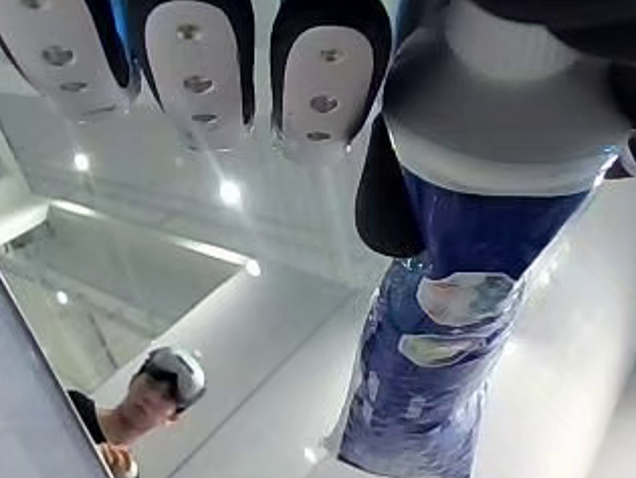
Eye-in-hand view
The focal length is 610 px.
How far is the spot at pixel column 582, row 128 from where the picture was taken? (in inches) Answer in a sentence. In camera coordinates, the spot at pixel column 582, row 128 has a depth of 3.3 inches.
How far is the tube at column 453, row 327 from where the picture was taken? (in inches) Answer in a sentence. Along the camera's viewing axis, the tube at column 453, row 327 is 7.0 inches out.
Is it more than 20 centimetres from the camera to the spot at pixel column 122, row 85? nope
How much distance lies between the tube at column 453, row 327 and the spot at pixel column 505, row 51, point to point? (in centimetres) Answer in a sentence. As the crow flies, the tube at column 453, row 327 to the spot at pixel column 505, row 51 is 11.1 centimetres.
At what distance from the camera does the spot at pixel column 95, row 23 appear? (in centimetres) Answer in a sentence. The z-distance from the camera to the spot at pixel column 95, row 23 is 8.6 centimetres.
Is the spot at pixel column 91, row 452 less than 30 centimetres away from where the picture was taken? nope
